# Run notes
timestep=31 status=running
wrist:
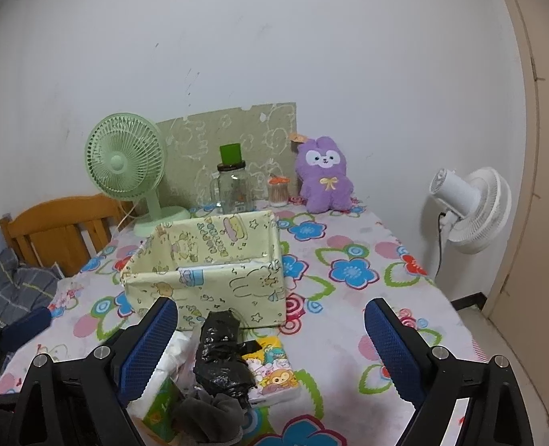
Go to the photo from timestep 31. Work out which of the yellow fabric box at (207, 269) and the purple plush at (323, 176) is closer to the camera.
The closer one is the yellow fabric box.
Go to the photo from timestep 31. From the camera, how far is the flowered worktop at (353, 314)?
Around 29.0 cm.
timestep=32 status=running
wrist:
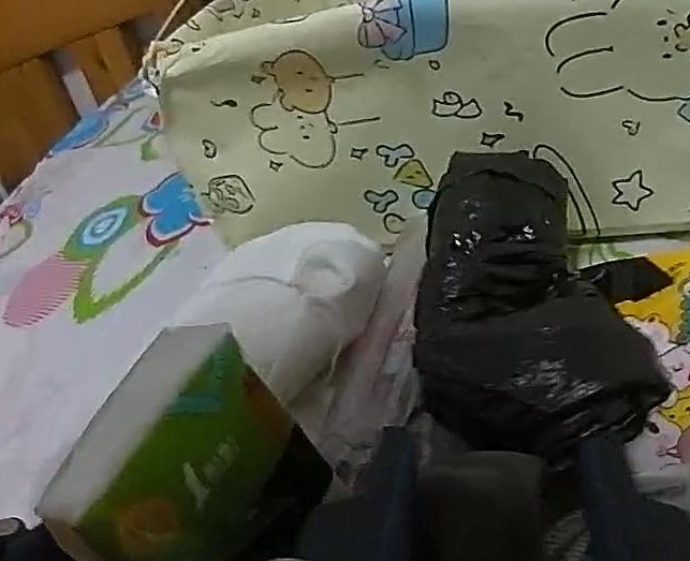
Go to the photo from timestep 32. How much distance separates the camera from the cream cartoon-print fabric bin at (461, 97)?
The camera is 19.5 cm from the cream cartoon-print fabric bin at (461, 97).
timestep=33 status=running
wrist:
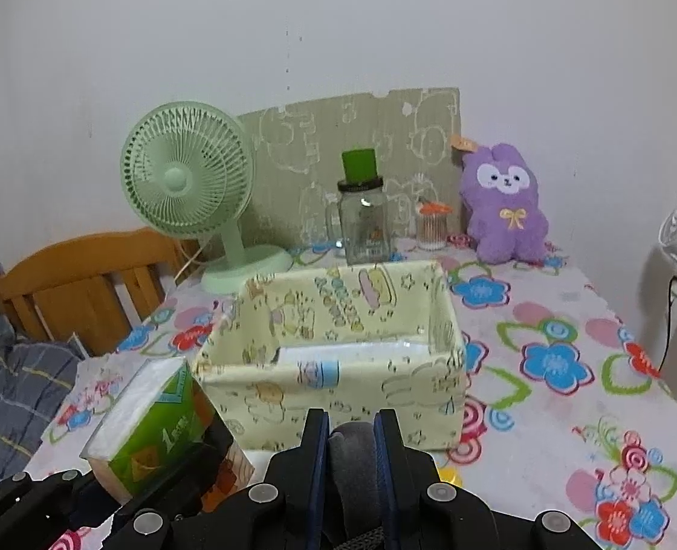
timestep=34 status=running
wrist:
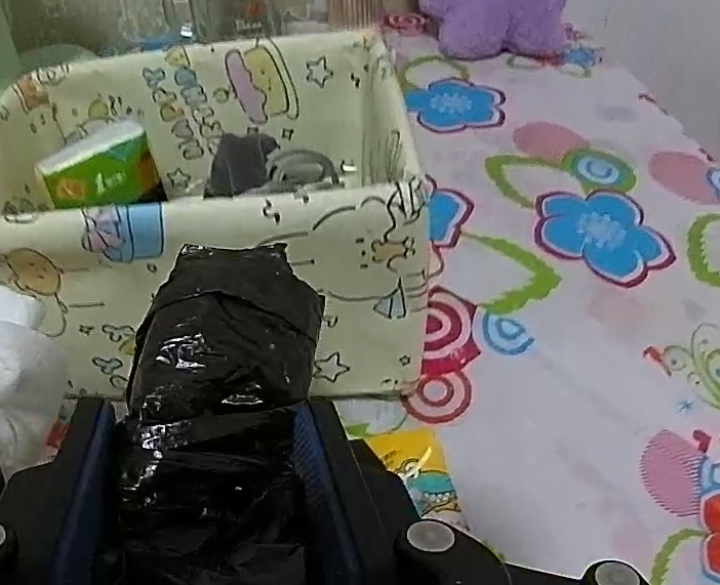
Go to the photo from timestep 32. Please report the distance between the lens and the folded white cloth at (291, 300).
I'd say 17.6 cm.
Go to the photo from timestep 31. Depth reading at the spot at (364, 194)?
Looks like 74.7 cm.
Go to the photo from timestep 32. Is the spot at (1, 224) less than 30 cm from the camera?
no
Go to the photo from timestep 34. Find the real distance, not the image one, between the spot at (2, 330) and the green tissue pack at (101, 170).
~14.9 cm
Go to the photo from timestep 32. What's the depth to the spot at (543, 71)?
Depth: 18.0 cm.
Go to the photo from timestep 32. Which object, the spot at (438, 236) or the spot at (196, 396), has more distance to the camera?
The spot at (438, 236) lies farther out.
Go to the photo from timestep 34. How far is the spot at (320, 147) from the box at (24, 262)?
~17.7 cm
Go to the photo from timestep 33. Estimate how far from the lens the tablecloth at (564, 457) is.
Somewhere near 22.4 cm.
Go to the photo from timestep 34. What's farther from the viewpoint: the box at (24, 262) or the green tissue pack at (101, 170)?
The farther one is the green tissue pack.
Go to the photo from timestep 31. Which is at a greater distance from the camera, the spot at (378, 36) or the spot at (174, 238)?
Probably the spot at (378, 36).
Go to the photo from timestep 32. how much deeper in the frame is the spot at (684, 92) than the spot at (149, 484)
It's 7.4 cm farther away.
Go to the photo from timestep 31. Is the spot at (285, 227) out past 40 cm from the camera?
yes
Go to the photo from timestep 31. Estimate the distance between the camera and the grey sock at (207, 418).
13.7 cm.
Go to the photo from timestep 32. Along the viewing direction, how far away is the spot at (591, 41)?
Roughly 16.8 cm.
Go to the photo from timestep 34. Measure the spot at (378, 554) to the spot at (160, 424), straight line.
roughly 4.9 cm
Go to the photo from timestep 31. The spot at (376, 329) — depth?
It's roughly 9.7 cm from the lens.
